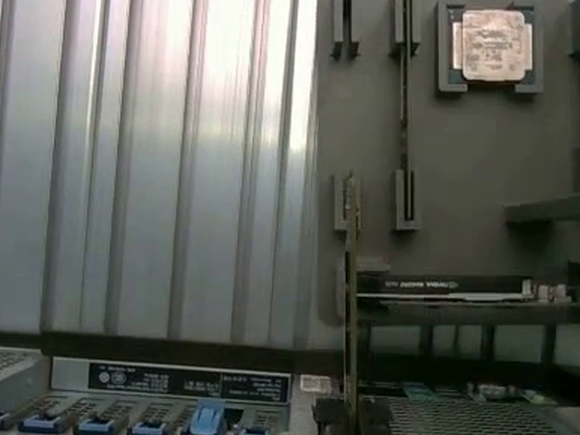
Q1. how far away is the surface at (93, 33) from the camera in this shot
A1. 38.1 centimetres

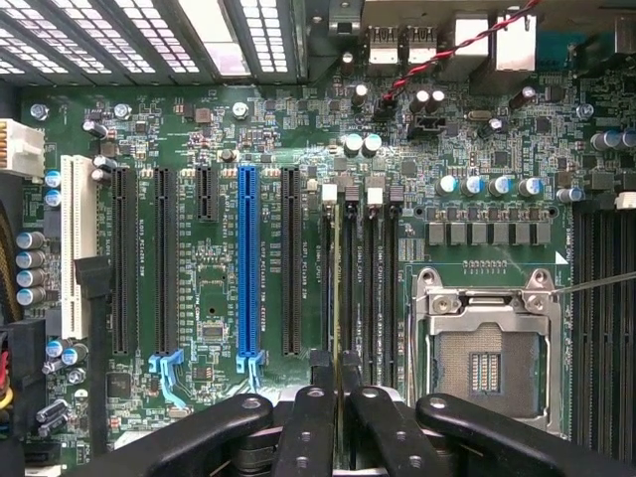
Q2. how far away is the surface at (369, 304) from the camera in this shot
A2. 19.2 centimetres

